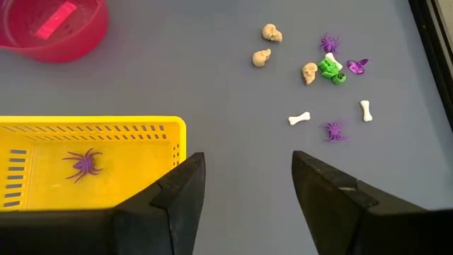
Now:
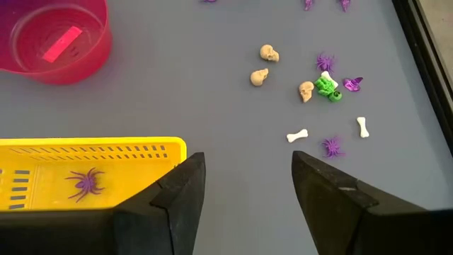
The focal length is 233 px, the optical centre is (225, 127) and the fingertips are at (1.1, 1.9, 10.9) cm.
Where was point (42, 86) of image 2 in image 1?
[37, 62]
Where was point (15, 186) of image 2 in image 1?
[11, 166]
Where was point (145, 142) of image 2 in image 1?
[143, 122]
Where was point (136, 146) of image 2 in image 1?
[134, 126]
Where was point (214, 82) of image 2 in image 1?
[215, 62]
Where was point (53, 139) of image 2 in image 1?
[48, 117]
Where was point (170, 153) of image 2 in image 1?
[169, 134]
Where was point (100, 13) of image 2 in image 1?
out of view
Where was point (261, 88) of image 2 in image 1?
[263, 69]
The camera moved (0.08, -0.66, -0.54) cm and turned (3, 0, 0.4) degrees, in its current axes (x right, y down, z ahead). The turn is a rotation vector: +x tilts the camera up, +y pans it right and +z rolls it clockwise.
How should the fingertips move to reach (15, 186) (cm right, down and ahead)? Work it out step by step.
Same point in image 1: (11, 166)
Lens distortion: small
Corrected for the turn = (11, 166) rotated by (-3, 0, -0.4) degrees = (9, 180)
Disparity in x = 9 - 15 = -6 px, too small to triangulate
Depth ~ 19.6 cm
Right of the camera ~ -17.9 cm
Down from the camera ~ 5.1 cm
From the fingertips = (right, down, depth) - fingertips = (-17.9, 5.1, 19.6) - (1.1, 1.9, 10.9) = (-19.0, 3.2, 8.7) cm
Between the fingers? no
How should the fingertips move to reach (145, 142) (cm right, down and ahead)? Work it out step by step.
Same point in image 1: (143, 122)
Lens distortion: small
Corrected for the turn = (143, 122) rotated by (-3, 0, -0.4) degrees = (143, 135)
Disparity in y = 135 - 142 = -7 px, too small to triangulate
Depth ~ 18.2 cm
Right of the camera = (x - centre x) * depth / focal length = (145 - 225) * 18.2 / 233 = -6.2 cm
Down from the camera = (y - centre y) * depth / focal length = (142 - 127) * 18.2 / 233 = 1.2 cm
From the fingertips = (right, down, depth) - fingertips = (-6.2, 1.2, 18.2) - (1.1, 1.9, 10.9) = (-7.3, -0.7, 7.3) cm
Between the fingers? no
